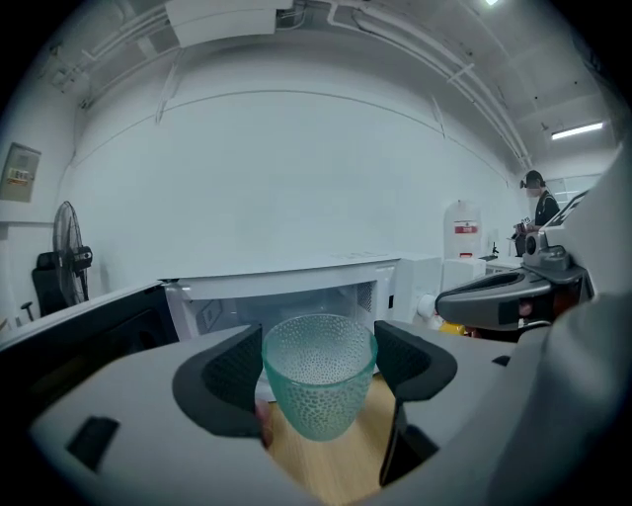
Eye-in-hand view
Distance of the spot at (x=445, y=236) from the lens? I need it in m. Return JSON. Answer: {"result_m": 1.054}
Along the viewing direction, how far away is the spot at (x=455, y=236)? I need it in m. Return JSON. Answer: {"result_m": 0.970}
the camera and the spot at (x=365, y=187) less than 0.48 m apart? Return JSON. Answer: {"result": false}
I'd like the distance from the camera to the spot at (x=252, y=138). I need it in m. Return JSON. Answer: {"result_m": 0.723}
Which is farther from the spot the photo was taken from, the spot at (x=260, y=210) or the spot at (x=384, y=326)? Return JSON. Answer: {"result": "spot at (x=260, y=210)"}
